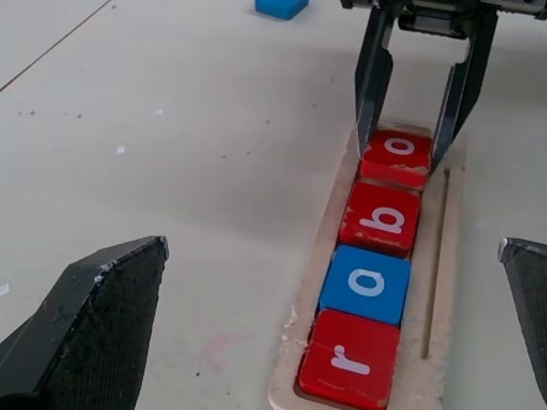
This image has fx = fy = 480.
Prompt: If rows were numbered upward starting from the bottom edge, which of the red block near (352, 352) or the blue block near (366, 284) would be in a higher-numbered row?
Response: The blue block.

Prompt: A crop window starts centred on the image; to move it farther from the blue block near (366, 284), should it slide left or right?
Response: Left.

